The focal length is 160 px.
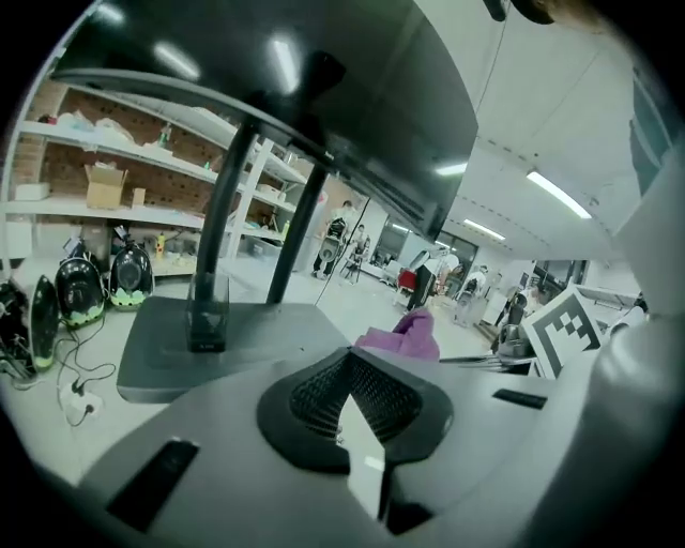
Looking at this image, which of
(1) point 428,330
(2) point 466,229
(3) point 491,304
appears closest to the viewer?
(1) point 428,330

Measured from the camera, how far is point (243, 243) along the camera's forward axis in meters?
2.13

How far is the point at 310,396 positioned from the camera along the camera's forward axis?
0.225 ft

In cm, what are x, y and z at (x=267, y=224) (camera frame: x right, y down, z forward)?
(-136.6, -78.0, 257.4)

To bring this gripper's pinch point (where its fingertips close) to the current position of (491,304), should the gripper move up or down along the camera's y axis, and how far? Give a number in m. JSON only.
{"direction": "down", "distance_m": 1.119}

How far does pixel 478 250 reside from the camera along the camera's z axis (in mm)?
4794

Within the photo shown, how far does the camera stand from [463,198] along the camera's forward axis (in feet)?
11.47

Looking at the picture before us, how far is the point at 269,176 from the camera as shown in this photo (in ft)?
7.28

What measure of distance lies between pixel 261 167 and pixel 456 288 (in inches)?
246.84

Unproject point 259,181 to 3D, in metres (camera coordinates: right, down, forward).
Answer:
(-1.331, -1.353, 2.131)

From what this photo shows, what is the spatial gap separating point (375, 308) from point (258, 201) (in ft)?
8.73

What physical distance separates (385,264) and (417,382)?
237.33 inches

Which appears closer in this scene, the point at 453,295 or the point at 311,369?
the point at 311,369

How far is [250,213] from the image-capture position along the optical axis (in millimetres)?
2232

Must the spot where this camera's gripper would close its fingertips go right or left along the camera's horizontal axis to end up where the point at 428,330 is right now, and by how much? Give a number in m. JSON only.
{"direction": "right", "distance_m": 0.086}

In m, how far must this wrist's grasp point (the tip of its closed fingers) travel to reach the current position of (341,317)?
1.97

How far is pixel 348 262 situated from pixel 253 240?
2.90 metres

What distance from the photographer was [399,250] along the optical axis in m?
5.77

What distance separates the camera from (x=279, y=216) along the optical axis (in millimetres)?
2518

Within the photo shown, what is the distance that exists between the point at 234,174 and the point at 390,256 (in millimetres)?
5884

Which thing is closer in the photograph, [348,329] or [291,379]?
[291,379]

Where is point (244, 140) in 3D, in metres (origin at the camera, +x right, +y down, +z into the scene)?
(-0.233, -0.295, 0.275)

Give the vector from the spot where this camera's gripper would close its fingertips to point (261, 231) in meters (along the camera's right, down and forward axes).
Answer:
(-1.108, -0.544, 1.826)

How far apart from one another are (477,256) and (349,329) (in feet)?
18.54

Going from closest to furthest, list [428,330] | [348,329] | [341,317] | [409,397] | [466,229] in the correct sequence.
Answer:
[409,397] < [428,330] < [348,329] < [341,317] < [466,229]

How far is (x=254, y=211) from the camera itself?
2271 millimetres

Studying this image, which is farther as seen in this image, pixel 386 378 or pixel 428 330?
pixel 428 330
